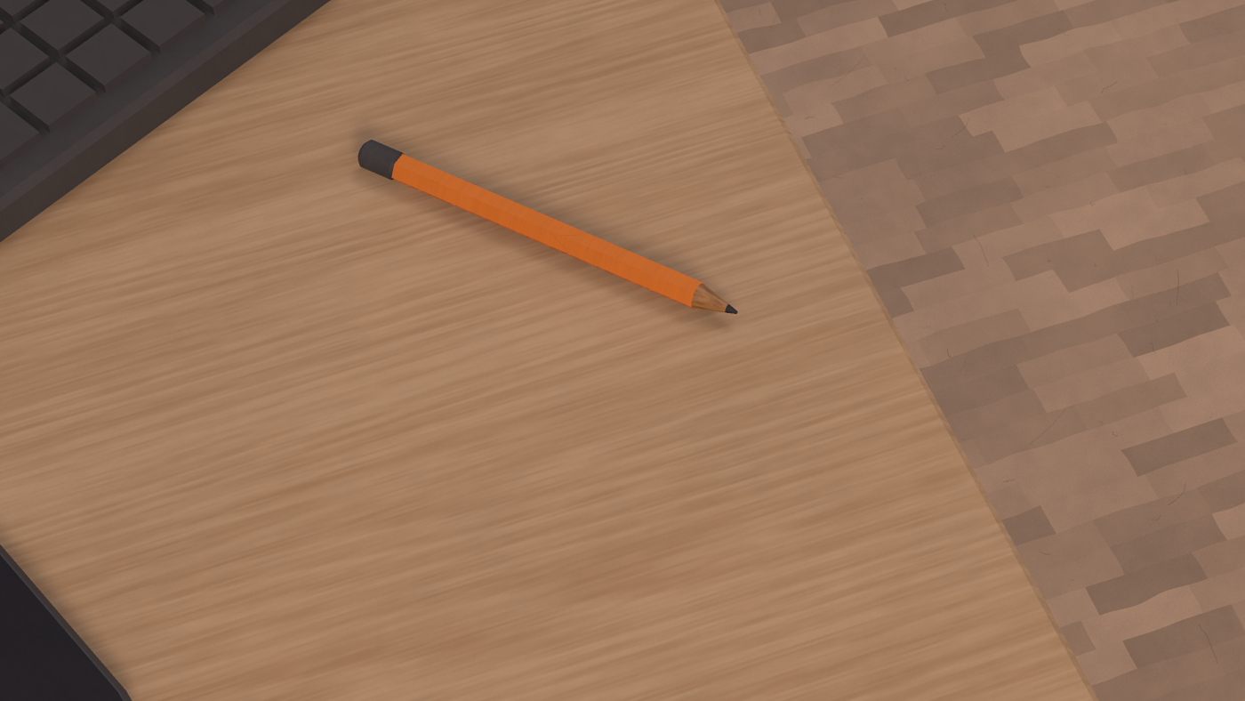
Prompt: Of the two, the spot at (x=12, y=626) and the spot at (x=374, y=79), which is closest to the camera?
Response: spot at (x=12, y=626)

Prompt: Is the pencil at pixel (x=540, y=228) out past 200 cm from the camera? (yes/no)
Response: no

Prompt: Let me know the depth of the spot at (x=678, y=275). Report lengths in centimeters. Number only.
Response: 74.9

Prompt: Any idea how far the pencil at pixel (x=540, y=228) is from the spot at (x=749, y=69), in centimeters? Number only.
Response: 8.1

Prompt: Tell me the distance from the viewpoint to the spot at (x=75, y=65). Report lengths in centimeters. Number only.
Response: 78.9

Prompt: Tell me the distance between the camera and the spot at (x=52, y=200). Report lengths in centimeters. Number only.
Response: 77.7

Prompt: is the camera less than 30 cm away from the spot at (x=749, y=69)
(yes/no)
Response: no

